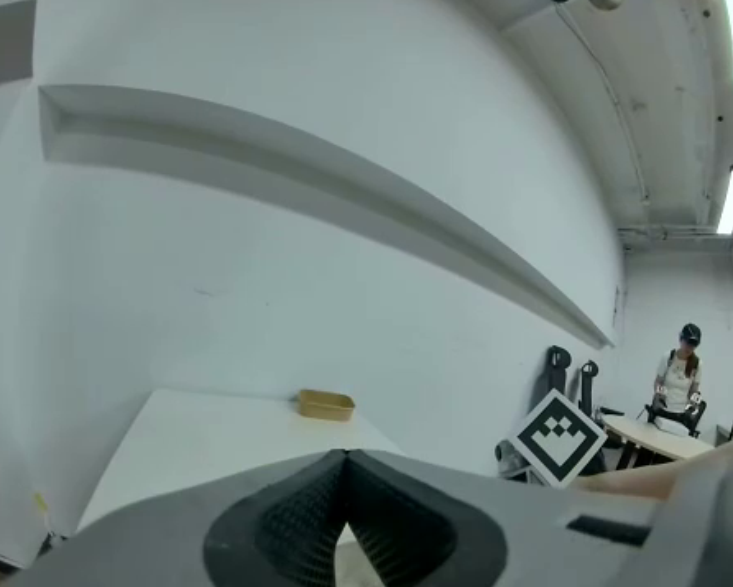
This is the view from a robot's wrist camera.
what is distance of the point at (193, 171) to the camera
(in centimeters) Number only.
59.3

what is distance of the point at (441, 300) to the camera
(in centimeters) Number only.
107.0

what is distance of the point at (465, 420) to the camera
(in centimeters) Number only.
120.2

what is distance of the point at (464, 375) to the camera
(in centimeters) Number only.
117.0

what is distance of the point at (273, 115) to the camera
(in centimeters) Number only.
55.9

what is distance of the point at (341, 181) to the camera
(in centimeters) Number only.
83.3

